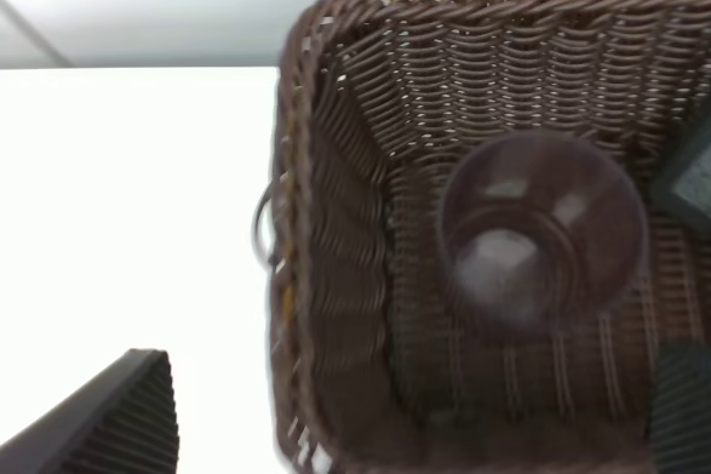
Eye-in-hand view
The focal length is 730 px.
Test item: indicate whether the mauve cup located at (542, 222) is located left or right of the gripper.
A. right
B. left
A
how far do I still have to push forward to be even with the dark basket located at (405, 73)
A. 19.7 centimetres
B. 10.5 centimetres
A
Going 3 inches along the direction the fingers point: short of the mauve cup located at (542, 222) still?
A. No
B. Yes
B
